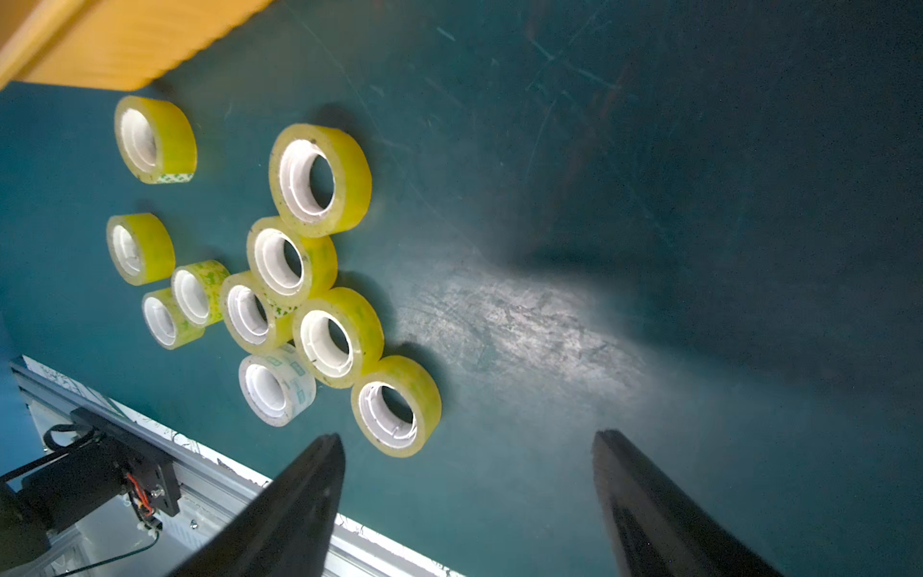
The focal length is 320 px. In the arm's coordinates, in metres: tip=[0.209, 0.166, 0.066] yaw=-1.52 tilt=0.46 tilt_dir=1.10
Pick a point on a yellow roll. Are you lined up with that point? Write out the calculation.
Yellow roll: pixel (399, 437)
Spot straight below the gripper: (513, 366)
Gap right in the image ≈ -0.057 m
Gap up in the image ≈ -0.047 m
Image right, in the arm's axes = (cos(yaw), sin(yaw)) = (cos(-1.52), sin(-1.52)) = (0.051, -0.999)
Image up, in the arm's axes = (-sin(yaw), cos(yaw)) = (0.999, 0.051)
Move = gap right × image right + gap up × image up = -0.057 × (0.051, -0.999) + (-0.047) × (0.999, 0.051) = (-0.050, 0.055) m
Target = tip + move = (0.209, 0.166) + (-0.050, 0.055) = (0.159, 0.221) m
Length of the move = √((-0.050)² + 0.055²) = 0.074 m
Lined up (within 0.02 m)? 0.074 ≥ 0.02, so no
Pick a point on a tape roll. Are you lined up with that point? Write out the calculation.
Tape roll: pixel (155, 139)
Spot straight below the gripper: (513, 366)
Gap right in the image ≈ -0.215 m
Gap up in the image ≈ 0.100 m
Image right, in the arm's axes = (cos(yaw), sin(yaw)) = (cos(-1.52), sin(-1.52)) = (0.051, -0.999)
Image up, in the arm's axes = (-sin(yaw), cos(yaw)) = (0.999, 0.051)
Move = gap right × image right + gap up × image up = -0.215 × (0.051, -0.999) + 0.100 × (0.999, 0.051) = (0.089, 0.220) m
Target = tip + move = (0.209, 0.166) + (0.089, 0.220) = (0.298, 0.386) m
Length of the move = √(0.089² + 0.220²) = 0.237 m
Lined up (within 0.02 m)? 0.237 ≥ 0.02, so no
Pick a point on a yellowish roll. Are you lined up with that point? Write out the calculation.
Yellowish roll: pixel (136, 233)
Spot straight below the gripper: (513, 366)
Gap right in the image ≈ -0.263 m
Gap up in the image ≈ 0.046 m
Image right, in the arm's axes = (cos(yaw), sin(yaw)) = (cos(-1.52), sin(-1.52)) = (0.051, -0.999)
Image up, in the arm's axes = (-sin(yaw), cos(yaw)) = (0.999, 0.051)
Move = gap right × image right + gap up × image up = -0.263 × (0.051, -0.999) + 0.046 × (0.999, 0.051) = (0.033, 0.265) m
Target = tip + move = (0.209, 0.166) + (0.033, 0.265) = (0.242, 0.431) m
Length of the move = √(0.033² + 0.265²) = 0.267 m
Lined up (within 0.02 m)? 0.267 ≥ 0.02, so no
